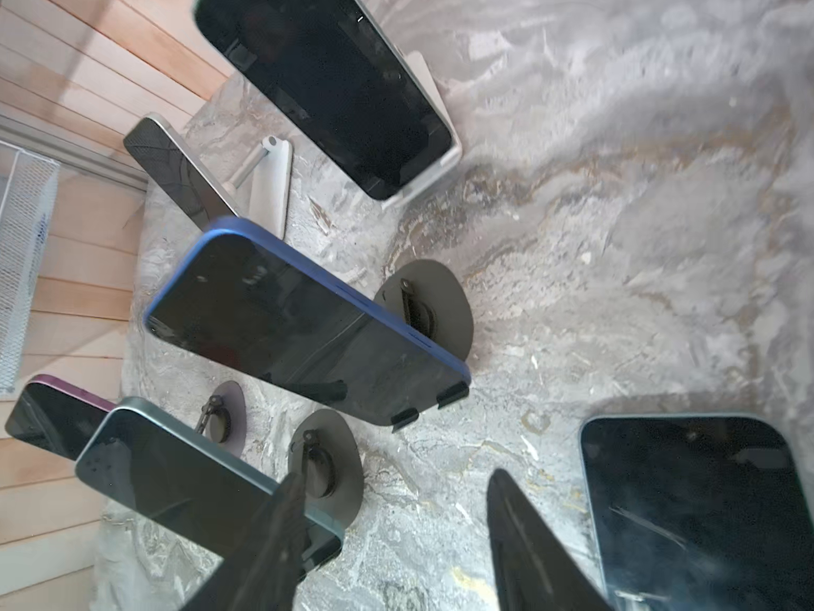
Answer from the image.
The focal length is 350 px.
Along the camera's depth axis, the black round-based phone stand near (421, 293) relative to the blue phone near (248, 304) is farther.
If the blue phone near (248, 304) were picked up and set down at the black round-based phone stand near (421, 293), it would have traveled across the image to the right.
